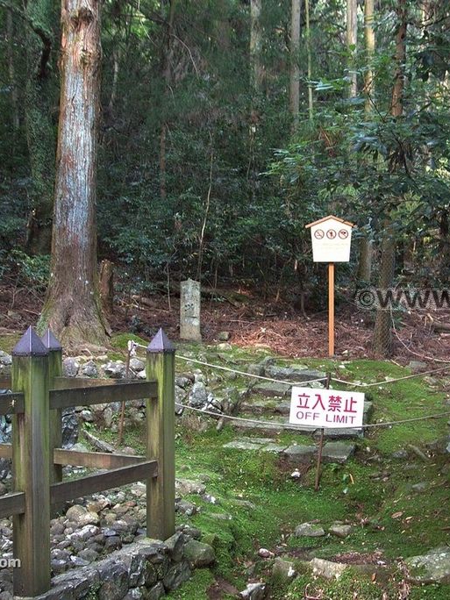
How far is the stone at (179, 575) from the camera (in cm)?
412.9
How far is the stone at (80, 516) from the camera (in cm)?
447.7
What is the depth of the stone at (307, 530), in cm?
522.7
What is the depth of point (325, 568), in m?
4.480
